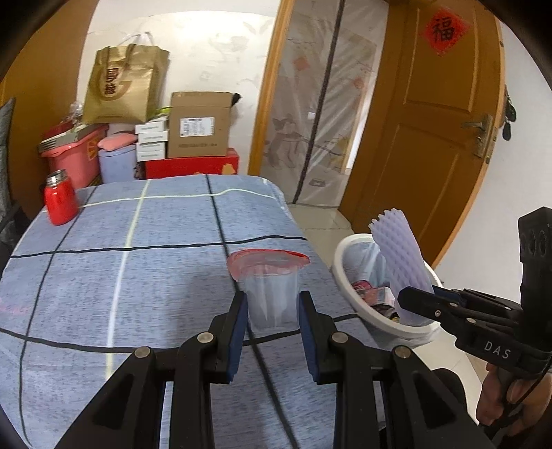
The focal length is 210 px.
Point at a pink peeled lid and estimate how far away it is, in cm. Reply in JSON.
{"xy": [246, 262], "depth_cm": 10.9}
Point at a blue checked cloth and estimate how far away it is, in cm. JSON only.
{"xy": [133, 273], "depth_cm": 23.6}
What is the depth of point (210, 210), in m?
0.387
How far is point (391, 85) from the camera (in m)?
0.931
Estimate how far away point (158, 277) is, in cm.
24.3
